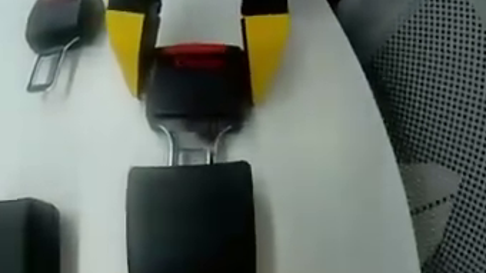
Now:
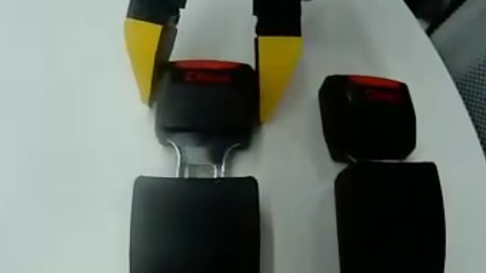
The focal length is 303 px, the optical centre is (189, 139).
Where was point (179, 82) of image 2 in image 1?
moved
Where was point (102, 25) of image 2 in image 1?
out of view
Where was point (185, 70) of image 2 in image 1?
moved
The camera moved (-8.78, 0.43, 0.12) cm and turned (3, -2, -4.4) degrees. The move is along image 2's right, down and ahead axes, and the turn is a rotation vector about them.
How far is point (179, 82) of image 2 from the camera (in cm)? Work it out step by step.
Same point in image 1: it moved, so can't triangulate
Depth by eye: about 15.2 cm
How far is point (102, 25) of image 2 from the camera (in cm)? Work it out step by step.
Same point in image 1: out of view, so can't triangulate
Depth by eye: about 21.8 cm
